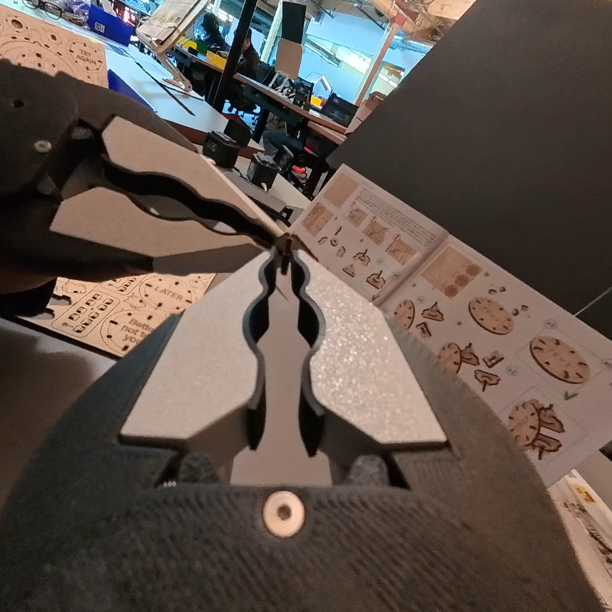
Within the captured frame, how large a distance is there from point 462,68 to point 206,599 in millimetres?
514

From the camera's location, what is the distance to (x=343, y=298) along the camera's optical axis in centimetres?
10.4

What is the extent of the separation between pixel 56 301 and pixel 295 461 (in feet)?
0.723

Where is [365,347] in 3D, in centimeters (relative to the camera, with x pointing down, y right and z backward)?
(1.0, 1.5, -8.6)

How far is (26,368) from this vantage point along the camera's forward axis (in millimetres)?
208

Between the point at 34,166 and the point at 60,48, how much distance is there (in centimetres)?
55.0

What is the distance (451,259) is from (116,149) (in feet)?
0.929

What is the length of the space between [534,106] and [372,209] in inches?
7.19

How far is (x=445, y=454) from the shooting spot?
6.6 cm

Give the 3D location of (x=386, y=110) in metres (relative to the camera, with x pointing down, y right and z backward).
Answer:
(-0.259, 0.105, -0.431)

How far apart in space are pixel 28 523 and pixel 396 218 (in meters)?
0.358

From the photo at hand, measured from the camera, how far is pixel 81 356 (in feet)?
0.760

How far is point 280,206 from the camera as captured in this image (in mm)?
595

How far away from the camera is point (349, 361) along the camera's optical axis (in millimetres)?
83

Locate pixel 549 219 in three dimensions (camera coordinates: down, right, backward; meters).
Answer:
(-0.078, 0.213, -0.304)

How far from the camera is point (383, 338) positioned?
0.090 metres

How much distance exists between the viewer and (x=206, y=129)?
0.809 meters

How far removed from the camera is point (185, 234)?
0.466 ft
